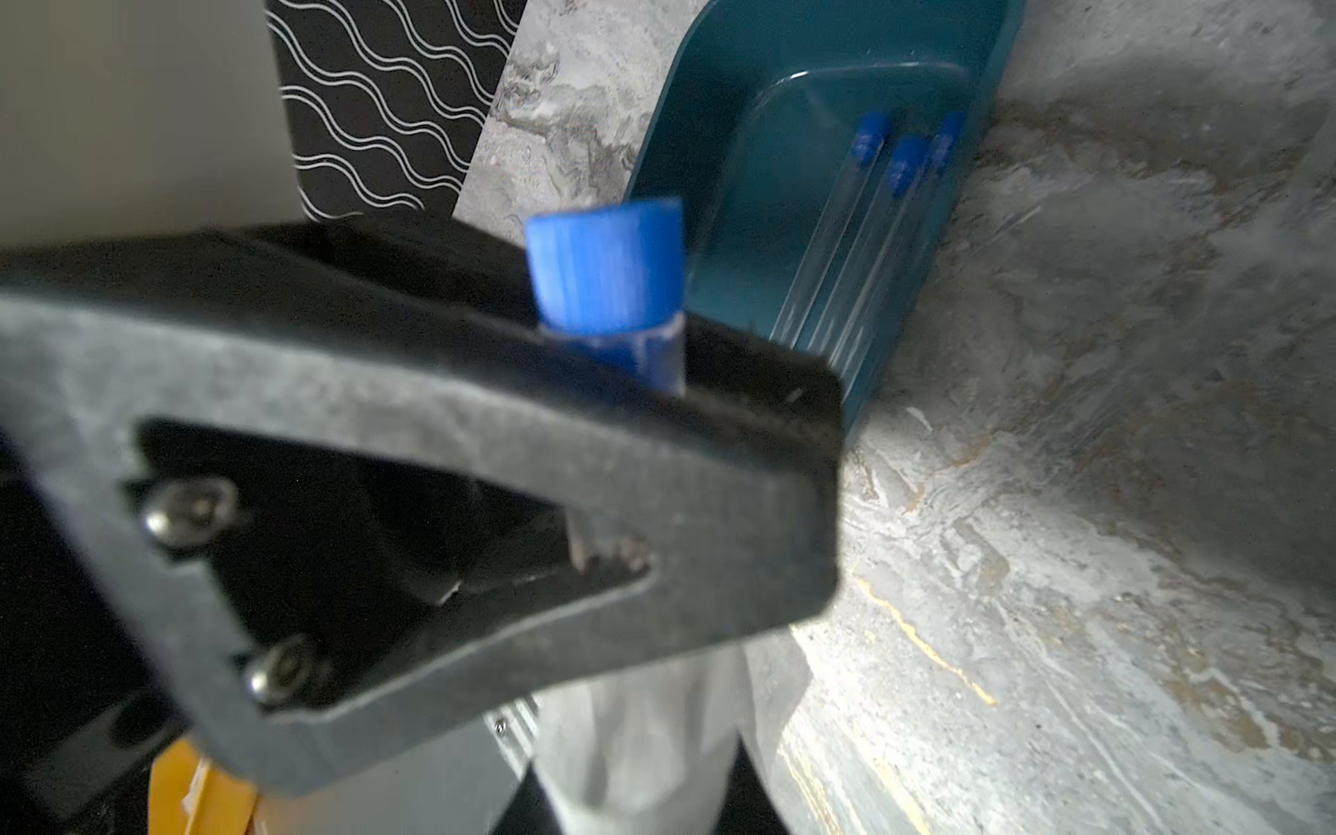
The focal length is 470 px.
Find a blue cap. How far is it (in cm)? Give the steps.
Position in the image: (605, 256)
Edges: (531, 281), (684, 259)
Size in the image = sqrt((684 - 531)^2 + (281 - 259)^2) = 155 px
Physical size ≈ 1.8 cm
Distance from the camera = focal length * physical size / size in the image = 470 * 1.8 / 155 = 5.5 cm
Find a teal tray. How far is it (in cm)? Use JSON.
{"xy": [781, 67], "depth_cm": 27.9}
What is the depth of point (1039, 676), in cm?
18.5
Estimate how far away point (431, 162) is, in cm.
55.5
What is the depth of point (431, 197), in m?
0.568
